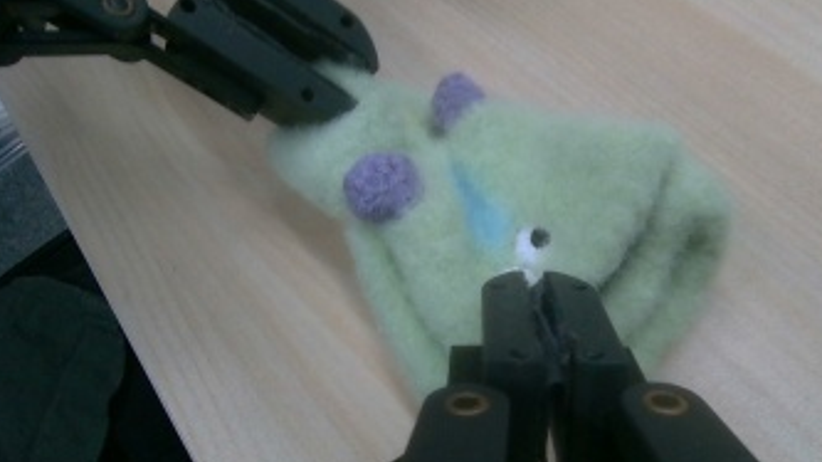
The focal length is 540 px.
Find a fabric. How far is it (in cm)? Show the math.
Location: (477, 186)
Edges: (349, 229), (718, 251)
Span in pixels = √((718 - 349)² + (251 - 229)²) = 370 px
True span ≈ 7.5 cm
Depth = focal length · true span / span in pixels = 540 · 7.5 / 370 = 10.9 cm
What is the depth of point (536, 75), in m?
0.163
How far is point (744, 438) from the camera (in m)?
0.118
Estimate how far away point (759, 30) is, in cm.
15.5
